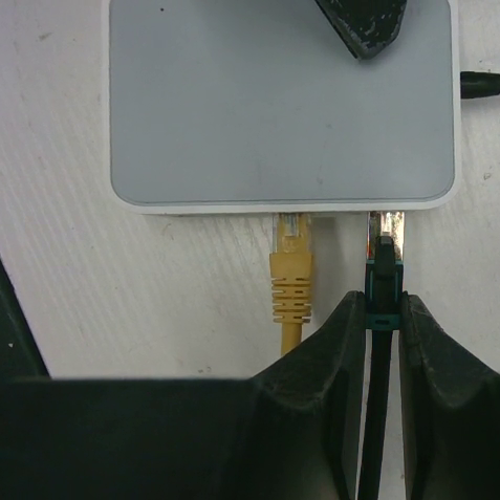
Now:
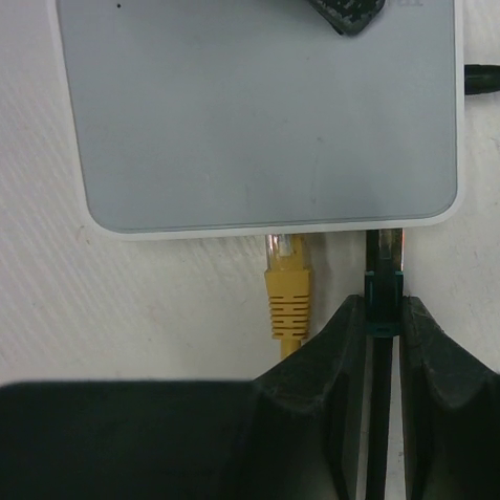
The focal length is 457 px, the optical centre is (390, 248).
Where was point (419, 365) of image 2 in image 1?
on the gripper
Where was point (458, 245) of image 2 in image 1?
[496, 273]
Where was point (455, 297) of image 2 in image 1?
[489, 319]
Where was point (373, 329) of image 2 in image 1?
moved
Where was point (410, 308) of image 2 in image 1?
on the gripper
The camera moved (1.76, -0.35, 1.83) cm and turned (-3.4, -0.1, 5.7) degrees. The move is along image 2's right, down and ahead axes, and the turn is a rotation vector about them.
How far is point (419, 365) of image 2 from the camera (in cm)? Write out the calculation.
Match in image 1: it moves with the camera, so can't triangulate
Estimated depth ~ 8.8 cm
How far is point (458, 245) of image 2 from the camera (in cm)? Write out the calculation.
Match in image 1: (496, 273)
Lens distortion: small
Corrected for the turn = (496, 273) rotated by (3.4, 0.1, -5.7) degrees = (497, 235)
Disparity in x = 497 - 458 = 39 px
Pixels from centre = 497 - 390 = 107 px
Depth = (focal length * move right - pixels from centre * move ahead) / disparity = (457 * 1.76 - 107 * 1.83) / 39 = (804.32 - 195.81) / 39 = 608.51 / 39 = 15.6 cm
